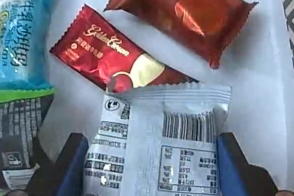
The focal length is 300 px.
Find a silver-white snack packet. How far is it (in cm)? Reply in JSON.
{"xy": [154, 181], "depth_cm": 9.9}
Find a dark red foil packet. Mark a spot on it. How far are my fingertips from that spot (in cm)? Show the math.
Where the fingertips would meet: pixel (149, 140), depth ≈ 13.1 cm
Dark red foil packet: pixel (111, 54), depth ≈ 15.3 cm
Ahead = object depth - fingertip depth = 15.3 - 13.1 = 2.2 cm
Right of the fingertips ≈ -2.0 cm
Down from the fingertips ≈ -3.9 cm
Distance = √(ahead² + right² + down²) = √(2.2² + (-2.0)² + (-3.9)²) = 4.9 cm
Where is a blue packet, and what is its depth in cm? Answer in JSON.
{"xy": [20, 34], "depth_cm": 13.8}
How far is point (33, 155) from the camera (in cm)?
11.7
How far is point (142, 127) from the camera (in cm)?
10.9
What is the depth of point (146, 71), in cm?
14.7
